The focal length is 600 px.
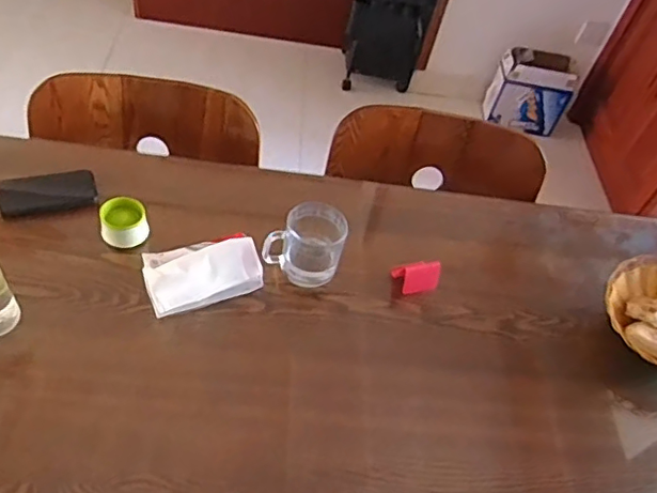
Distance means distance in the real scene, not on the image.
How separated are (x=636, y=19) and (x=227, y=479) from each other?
2079 millimetres

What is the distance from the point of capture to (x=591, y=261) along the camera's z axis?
105.9 centimetres

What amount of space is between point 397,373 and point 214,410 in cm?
25.6

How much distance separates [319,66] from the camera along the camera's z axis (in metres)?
2.452

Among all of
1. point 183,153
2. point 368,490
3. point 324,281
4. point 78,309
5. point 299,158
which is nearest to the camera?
point 368,490

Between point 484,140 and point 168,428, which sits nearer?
point 168,428

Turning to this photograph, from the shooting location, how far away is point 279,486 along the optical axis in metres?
0.706

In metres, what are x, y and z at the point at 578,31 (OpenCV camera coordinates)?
(0.898, -0.763, 2.297)

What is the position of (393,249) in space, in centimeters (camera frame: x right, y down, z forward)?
(10.8, 0.8, 101.1)

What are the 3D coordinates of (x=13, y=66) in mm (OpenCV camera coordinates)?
(-1225, -688, 2349)

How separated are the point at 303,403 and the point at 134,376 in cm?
23.1

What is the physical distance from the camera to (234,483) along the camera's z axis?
701mm

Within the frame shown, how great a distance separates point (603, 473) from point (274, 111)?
2.012m

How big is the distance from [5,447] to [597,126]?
7.613ft

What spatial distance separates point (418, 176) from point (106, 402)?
74.8 centimetres

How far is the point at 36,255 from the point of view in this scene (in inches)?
34.12

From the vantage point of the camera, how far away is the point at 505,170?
3.806 feet

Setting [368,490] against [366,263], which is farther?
[366,263]

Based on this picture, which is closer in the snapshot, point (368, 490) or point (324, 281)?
point (368, 490)

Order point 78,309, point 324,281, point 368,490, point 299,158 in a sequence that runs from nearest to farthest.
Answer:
point 368,490 → point 78,309 → point 324,281 → point 299,158

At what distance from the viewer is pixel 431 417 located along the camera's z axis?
31.17 inches

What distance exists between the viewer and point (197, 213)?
3.172 ft

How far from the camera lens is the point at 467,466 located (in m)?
0.761
